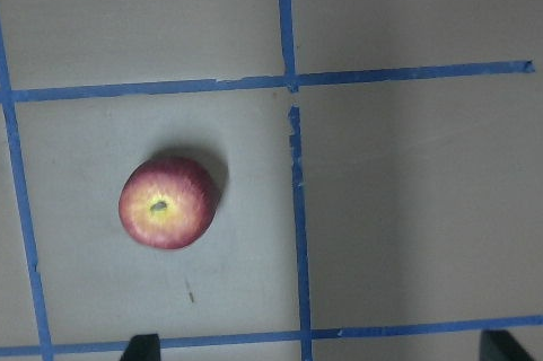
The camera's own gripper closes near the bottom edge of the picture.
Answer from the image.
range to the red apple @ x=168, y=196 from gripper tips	25.9 cm
